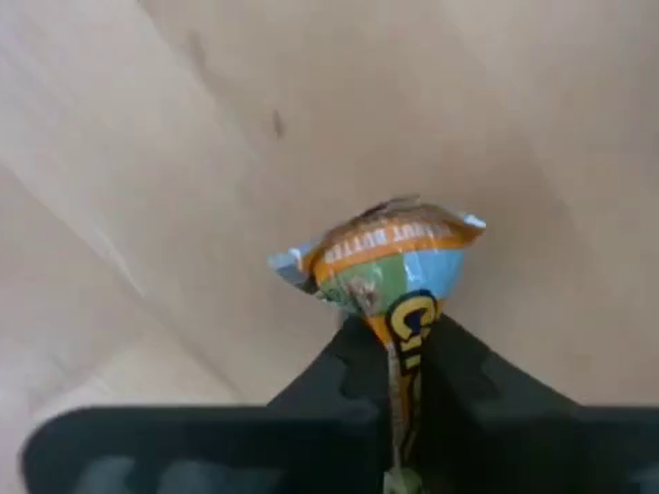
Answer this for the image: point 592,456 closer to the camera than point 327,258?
yes
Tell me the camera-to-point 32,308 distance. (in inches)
About 4.5 inches.
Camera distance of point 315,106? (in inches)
Depth: 3.9 inches.
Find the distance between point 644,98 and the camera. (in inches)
About 3.8 inches.
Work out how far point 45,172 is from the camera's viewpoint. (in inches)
4.1 inches from the camera.
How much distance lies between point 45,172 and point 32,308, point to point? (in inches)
About 1.4 inches apart.
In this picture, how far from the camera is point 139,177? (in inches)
4.1 inches, roughly.
